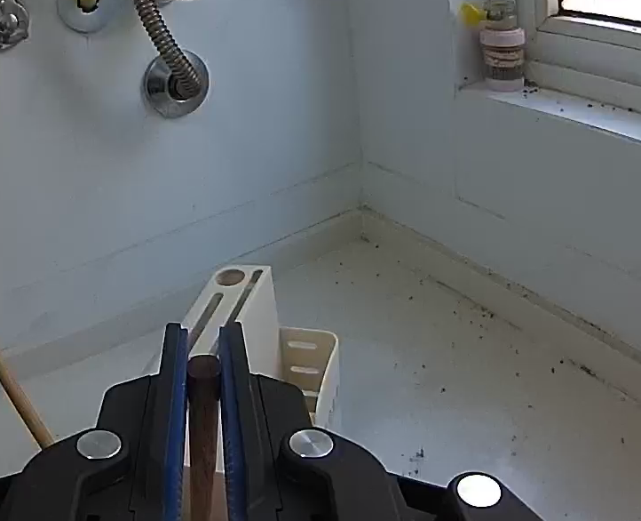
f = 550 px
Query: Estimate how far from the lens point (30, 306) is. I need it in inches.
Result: From the viewpoint of this photo, point (30, 306) is 18.9 inches away.
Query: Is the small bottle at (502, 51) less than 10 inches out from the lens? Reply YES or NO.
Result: NO
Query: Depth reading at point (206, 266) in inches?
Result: Point (206, 266) has a depth from the camera of 23.0 inches.
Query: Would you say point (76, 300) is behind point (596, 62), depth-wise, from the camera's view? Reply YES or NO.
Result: YES
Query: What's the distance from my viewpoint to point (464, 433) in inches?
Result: From the viewpoint of this photo, point (464, 433) is 16.8 inches away.
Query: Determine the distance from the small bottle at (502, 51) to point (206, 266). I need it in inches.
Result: The 3D distance between the small bottle at (502, 51) and point (206, 266) comes to 14.8 inches.
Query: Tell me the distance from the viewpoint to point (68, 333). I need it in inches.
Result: Looking through the camera, point (68, 333) is about 20.2 inches away.
